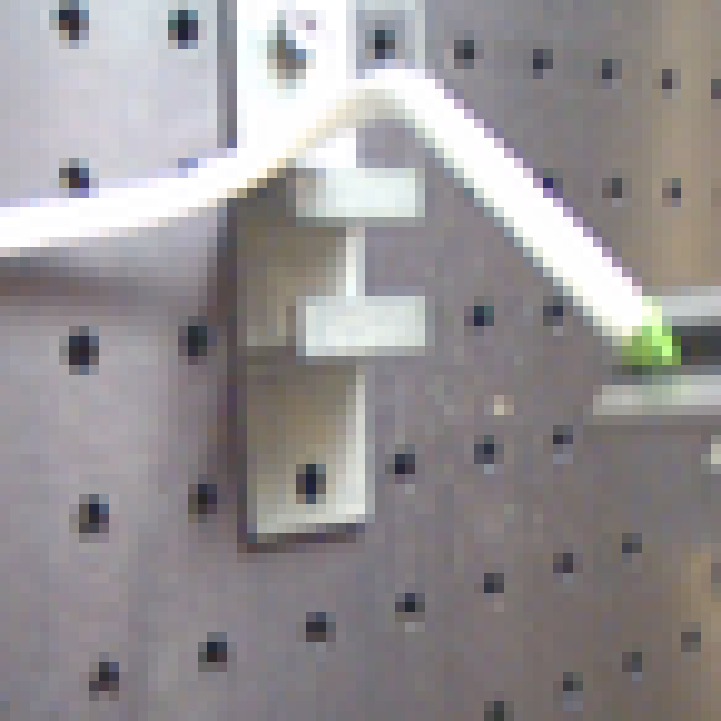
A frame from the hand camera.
The fixture near (320,271) has a depth from the camera of 22.1 cm.
The depth of point (508,528) exceeds that of point (123,83) by 5.1 cm.
Point (419,24) is at a depth of 24.2 cm.
Subtracting the depth of point (301,133) from that of point (577,83) gives 8.0 cm.
